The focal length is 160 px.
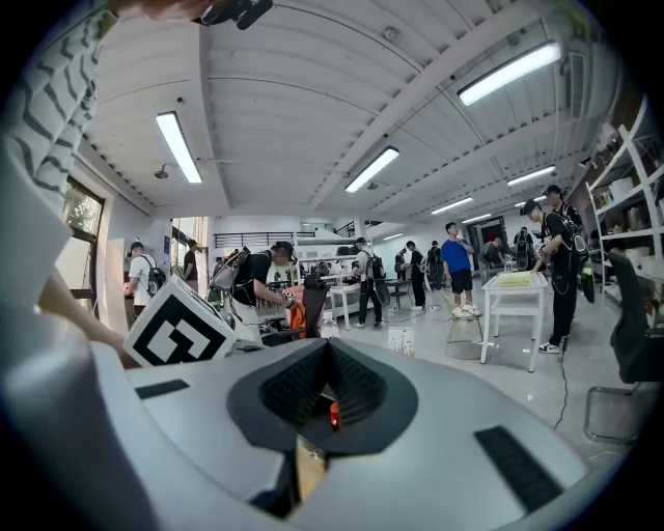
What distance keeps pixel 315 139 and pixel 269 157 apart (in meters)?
0.76

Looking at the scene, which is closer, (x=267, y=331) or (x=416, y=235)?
(x=267, y=331)

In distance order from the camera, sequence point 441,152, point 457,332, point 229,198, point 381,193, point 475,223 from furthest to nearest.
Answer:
point 475,223
point 381,193
point 229,198
point 441,152
point 457,332

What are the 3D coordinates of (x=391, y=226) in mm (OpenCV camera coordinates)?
(1902, -1150, 4714)

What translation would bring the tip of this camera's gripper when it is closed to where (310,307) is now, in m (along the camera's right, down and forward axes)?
(-0.213, 0.421, 1.514)

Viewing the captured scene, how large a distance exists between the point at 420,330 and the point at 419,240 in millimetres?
3345

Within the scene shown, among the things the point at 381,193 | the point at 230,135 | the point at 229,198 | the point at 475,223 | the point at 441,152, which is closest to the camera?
the point at 230,135

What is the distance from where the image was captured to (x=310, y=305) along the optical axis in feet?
5.37

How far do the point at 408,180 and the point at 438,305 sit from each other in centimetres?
298.0

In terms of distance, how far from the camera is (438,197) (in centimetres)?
384.7

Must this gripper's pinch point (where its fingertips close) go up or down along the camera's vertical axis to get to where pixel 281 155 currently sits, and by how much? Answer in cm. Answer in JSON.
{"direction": "up", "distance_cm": 168.9}

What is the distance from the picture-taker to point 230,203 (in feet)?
9.88

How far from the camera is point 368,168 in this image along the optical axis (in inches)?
81.55

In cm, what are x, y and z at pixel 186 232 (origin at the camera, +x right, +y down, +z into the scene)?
(-541.1, -112.3, 456.2)

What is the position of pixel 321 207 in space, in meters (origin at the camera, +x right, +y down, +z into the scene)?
(-0.269, -1.427, 3.931)

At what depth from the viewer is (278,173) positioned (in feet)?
8.13

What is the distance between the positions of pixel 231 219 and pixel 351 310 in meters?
4.47

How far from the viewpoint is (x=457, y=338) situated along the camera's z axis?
167.7 cm

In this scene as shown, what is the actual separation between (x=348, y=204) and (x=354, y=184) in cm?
168.4

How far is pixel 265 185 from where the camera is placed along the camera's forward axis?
9.005 ft

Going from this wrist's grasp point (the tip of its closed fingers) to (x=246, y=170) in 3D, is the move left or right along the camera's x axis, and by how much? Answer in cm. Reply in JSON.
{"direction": "left", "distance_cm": 141.7}

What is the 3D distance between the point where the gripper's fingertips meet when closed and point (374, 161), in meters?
2.43

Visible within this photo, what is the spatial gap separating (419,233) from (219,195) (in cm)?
554.3

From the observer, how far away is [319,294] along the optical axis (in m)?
1.60

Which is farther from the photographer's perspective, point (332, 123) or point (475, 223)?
point (475, 223)

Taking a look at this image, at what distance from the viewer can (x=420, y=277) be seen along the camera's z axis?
330.2 cm
